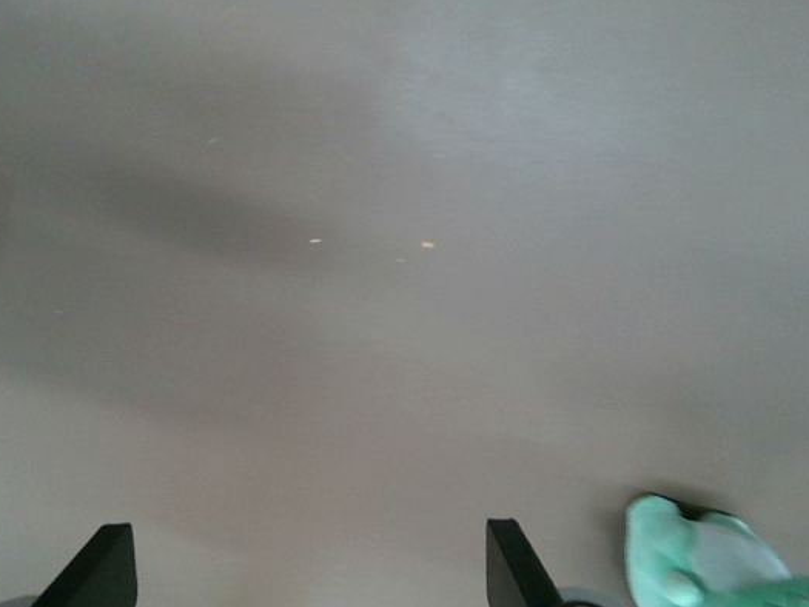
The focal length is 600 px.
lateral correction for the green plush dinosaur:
right
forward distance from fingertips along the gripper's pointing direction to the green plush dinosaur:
251 millimeters
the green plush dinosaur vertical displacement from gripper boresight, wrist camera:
down 156 millimeters
